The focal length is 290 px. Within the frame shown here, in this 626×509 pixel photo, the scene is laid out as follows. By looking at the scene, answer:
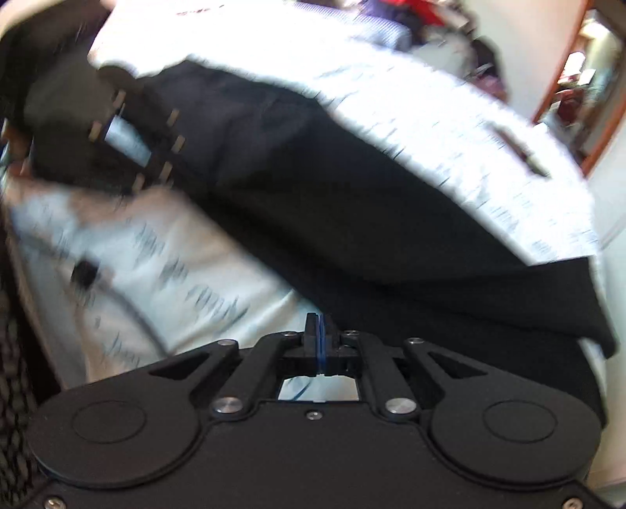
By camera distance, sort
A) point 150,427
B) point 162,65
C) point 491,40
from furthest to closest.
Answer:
point 491,40 → point 162,65 → point 150,427

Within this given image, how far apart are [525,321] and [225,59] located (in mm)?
673

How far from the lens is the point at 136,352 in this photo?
15.3cm

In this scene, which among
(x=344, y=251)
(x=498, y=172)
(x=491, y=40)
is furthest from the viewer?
(x=491, y=40)

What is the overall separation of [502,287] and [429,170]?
164 mm

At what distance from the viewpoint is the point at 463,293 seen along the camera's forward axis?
8.11 inches

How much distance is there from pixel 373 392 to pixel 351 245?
155 mm

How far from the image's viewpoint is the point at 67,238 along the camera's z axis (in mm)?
193

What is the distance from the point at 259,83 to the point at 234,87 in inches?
1.55

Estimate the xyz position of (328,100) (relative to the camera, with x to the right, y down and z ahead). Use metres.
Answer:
(0.019, -0.237, 0.403)

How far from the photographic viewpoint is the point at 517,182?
1.110 ft

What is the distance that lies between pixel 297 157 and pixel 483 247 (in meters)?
0.20

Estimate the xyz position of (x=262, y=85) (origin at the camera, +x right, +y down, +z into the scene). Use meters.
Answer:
(-0.082, -0.258, 0.389)

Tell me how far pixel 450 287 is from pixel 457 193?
0.14 meters

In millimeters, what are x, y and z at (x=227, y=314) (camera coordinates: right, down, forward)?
(-57, 39, 179)

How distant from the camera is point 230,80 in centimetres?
40.9

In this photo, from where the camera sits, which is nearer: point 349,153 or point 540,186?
point 349,153

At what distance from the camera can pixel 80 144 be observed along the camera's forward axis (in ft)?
0.45

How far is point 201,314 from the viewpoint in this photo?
176 millimetres

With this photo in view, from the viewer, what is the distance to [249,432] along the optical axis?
48 mm

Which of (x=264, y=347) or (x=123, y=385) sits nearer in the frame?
(x=123, y=385)

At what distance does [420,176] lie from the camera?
0.29 meters

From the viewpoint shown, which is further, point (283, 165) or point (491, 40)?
point (491, 40)
